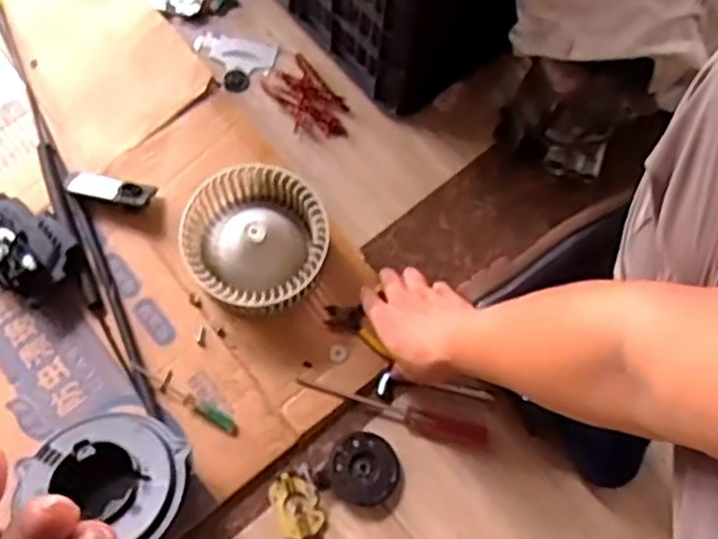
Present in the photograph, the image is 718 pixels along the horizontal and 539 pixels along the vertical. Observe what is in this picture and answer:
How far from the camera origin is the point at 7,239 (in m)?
0.739

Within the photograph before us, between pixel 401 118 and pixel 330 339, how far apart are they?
0.935 ft

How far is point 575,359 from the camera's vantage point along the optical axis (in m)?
0.458

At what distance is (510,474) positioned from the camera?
763mm

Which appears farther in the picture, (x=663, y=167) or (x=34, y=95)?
(x=34, y=95)

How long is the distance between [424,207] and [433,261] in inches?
2.57

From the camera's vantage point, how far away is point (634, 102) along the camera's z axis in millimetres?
757

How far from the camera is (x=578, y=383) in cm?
46.1

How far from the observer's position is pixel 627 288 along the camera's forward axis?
44.3 cm

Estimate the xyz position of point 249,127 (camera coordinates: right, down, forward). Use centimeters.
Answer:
(-12.4, -16.2, 85.3)

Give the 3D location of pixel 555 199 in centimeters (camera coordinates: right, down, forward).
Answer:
(22.4, -7.9, 86.9)

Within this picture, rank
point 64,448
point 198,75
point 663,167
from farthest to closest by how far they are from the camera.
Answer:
point 198,75
point 64,448
point 663,167

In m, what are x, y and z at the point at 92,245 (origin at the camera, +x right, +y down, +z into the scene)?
(-0.283, -0.026, 0.789)

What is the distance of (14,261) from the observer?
73.7 cm

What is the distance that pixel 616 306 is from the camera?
1.425 ft

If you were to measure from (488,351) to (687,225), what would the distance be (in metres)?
0.180

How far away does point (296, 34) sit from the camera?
922 millimetres

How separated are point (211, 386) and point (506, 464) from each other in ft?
1.010

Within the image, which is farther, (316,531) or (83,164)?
(83,164)

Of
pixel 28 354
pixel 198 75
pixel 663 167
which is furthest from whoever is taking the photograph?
pixel 198 75

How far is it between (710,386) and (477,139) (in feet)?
1.906

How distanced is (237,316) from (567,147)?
40.7 centimetres

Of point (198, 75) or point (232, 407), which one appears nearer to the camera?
point (232, 407)
